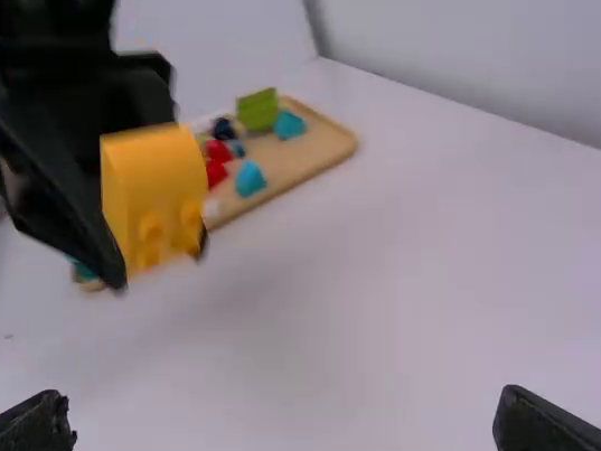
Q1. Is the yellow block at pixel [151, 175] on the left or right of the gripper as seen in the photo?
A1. Going by the photo, left.

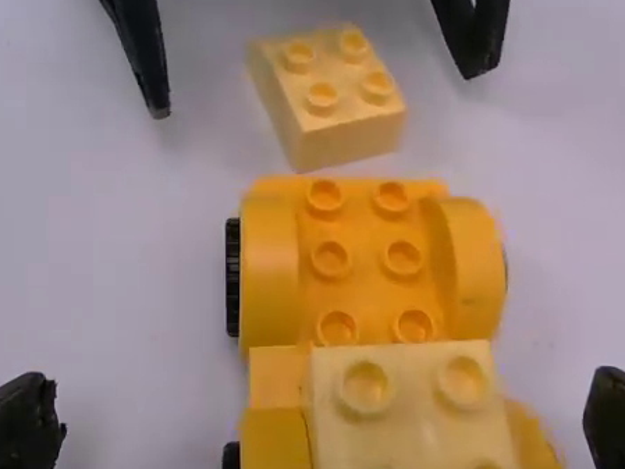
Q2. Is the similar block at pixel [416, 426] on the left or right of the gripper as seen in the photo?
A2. Going by the photo, right.

